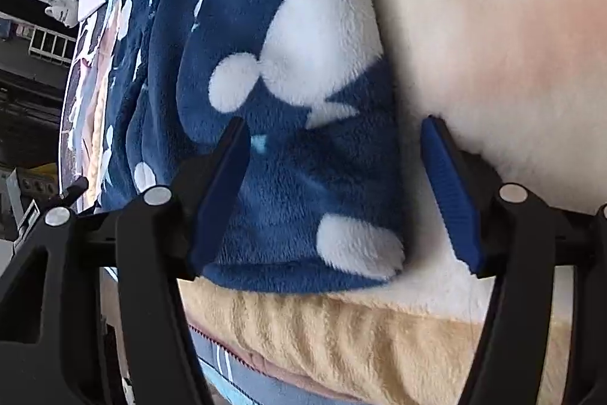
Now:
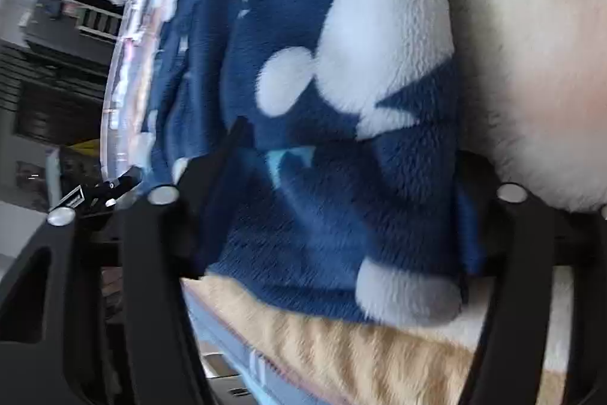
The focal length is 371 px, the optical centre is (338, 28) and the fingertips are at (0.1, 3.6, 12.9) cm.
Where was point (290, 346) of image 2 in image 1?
[250, 327]
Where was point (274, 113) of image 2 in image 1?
[226, 109]
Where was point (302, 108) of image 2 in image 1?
[252, 104]
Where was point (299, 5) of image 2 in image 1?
[244, 18]
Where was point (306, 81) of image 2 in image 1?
[254, 80]
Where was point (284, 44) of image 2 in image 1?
[231, 51]
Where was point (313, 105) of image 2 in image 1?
[263, 101]
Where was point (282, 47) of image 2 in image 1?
[230, 54]
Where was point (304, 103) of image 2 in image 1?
[254, 100]
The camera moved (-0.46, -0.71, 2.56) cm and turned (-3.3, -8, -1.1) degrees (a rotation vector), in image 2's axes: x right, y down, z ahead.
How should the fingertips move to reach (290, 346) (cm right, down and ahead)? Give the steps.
Match in image 1: (250, 327)
Lens distortion: too large to triangulate
Estimated depth ≈ 11.4 cm
Right of the camera ≈ -2.0 cm
Down from the camera ≈ 13.6 cm
Offset = (right, down, depth) − fingertips = (-2.0, 13.6, 11.4) − (0.1, 3.6, 12.9) = (-2.1, 10.0, -1.5) cm
Between the fingers? no
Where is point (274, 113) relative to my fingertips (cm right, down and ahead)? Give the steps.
Match in image 1: (226, 109)
Lens distortion: small
Without the rotation = (226, 109) rotated by (3.3, 8, 1.1) degrees = (280, 83)
Parallax in y = 83 − 113 = -30 px
Pixels from centre = 83 − 28 = 55 px
Depth = (focal length × move down − pixels from centre × move ahead) / parallax = (371 × (-0.71) − 55 × 2.56) / (-30) = (-263.41 − 140.8) / (-30) = -404.21 / (-30) = 13.5 cm
Right of the camera = (x − centre x) × depth / focal length = (274 − 338) × 13.5 / 371 = -2.3 cm
Down from the camera = (y − centre y) × depth / focal length = (113 − 28) × 13.5 / 371 = 3.1 cm
Offset = (right, down, depth) − fingertips = (-2.3, 3.1, 13.5) − (0.1, 3.6, 12.9) = (-2.4, -0.5, 0.6) cm
Between the fingers? maybe
